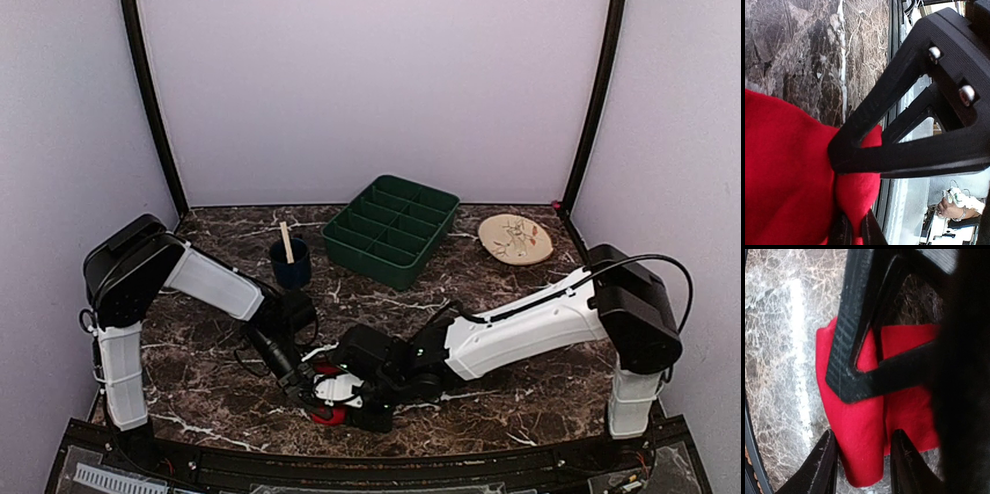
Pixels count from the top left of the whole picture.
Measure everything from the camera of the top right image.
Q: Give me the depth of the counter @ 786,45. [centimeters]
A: 7.1 cm.
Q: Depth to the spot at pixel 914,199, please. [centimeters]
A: 33.2 cm.
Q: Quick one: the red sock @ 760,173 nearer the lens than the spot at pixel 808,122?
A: Yes.
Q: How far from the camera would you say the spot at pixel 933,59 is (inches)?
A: 2.6 in.
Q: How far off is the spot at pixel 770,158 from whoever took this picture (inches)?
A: 2.3 in.
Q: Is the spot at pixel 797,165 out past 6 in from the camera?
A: No.
